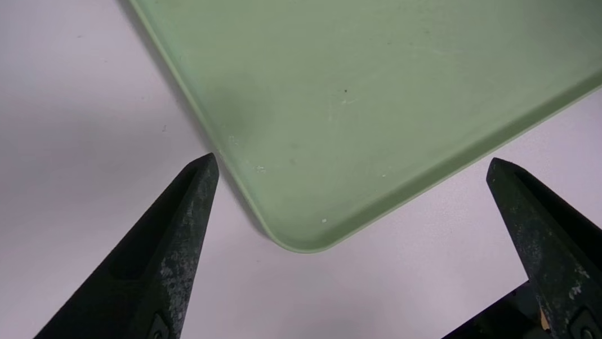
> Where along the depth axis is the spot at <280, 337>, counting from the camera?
0.267 meters
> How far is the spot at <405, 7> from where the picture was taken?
0.235 meters
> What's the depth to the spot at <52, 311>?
0.227 meters
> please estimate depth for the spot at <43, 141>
0.208 meters
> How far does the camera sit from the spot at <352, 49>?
0.233 meters
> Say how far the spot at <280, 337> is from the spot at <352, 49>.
0.209 meters
